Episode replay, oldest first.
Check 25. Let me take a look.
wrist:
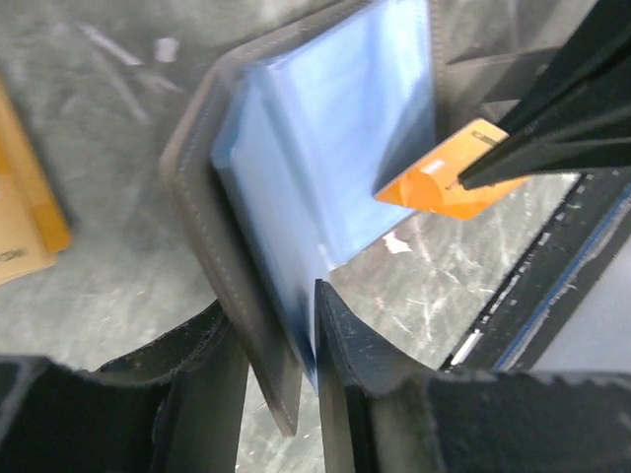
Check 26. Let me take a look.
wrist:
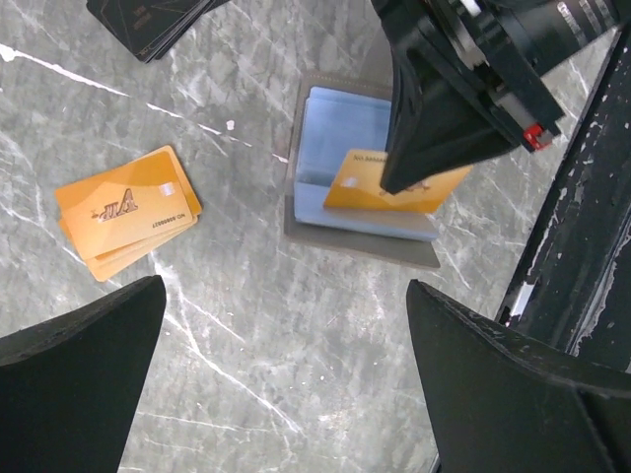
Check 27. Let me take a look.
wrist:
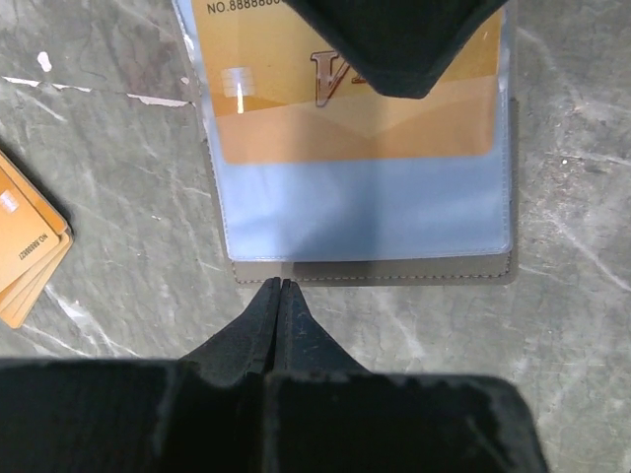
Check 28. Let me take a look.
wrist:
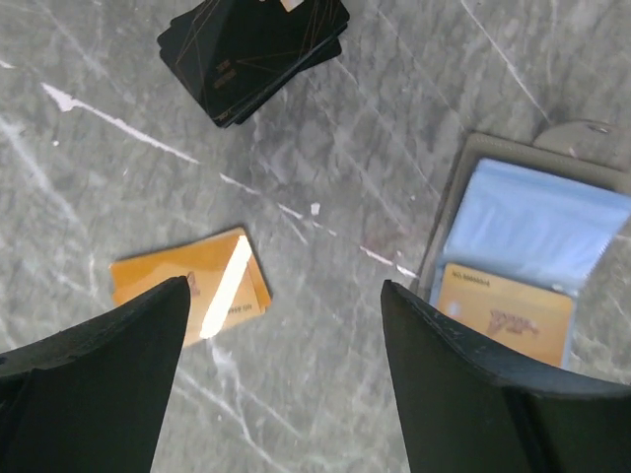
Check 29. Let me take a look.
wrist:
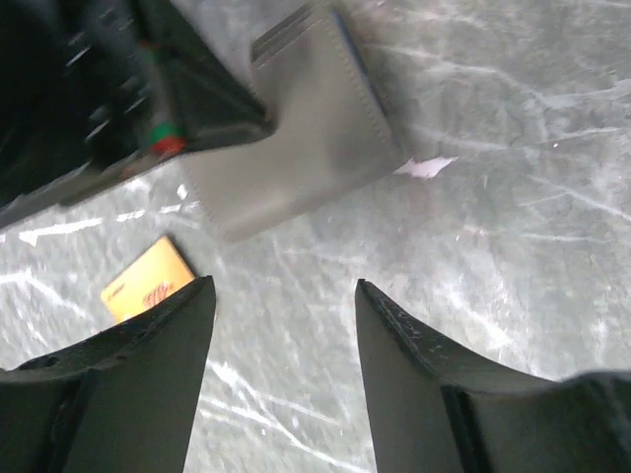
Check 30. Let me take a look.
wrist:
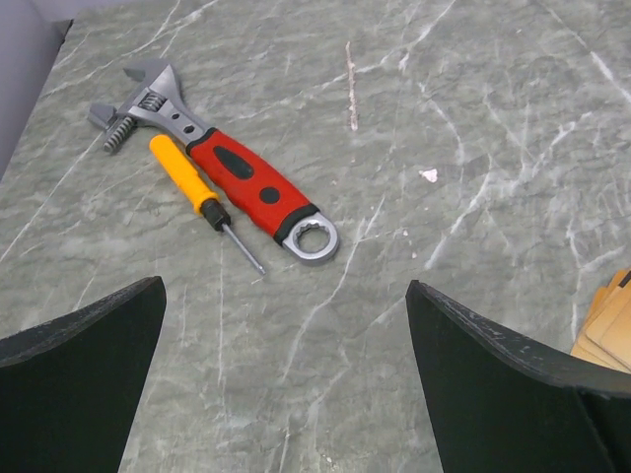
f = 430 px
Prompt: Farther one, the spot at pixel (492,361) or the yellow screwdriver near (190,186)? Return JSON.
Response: {"estimate": "yellow screwdriver near (190,186)"}

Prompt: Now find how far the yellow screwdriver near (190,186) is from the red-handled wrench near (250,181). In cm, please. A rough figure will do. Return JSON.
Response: {"estimate_cm": 4}

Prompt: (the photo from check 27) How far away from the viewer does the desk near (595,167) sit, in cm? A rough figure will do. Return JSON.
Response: {"estimate_cm": 13}

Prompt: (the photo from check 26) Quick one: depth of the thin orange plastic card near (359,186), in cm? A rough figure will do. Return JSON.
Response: {"estimate_cm": 27}

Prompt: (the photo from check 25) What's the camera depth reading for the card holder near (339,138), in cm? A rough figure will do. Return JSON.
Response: {"estimate_cm": 17}

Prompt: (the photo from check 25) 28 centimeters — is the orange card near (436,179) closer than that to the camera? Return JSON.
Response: {"estimate": true}

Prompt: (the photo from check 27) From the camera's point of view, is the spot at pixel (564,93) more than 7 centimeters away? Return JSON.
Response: {"estimate": true}

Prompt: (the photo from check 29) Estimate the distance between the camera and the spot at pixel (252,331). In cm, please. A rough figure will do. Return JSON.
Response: {"estimate_cm": 26}

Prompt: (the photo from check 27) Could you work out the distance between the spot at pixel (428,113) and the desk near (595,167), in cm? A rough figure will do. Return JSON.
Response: {"estimate_cm": 6}

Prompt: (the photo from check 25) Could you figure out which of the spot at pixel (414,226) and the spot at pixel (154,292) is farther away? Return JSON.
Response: {"estimate": "spot at pixel (414,226)"}

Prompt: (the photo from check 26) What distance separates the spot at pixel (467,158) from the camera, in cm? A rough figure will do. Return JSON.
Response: {"estimate_cm": 24}

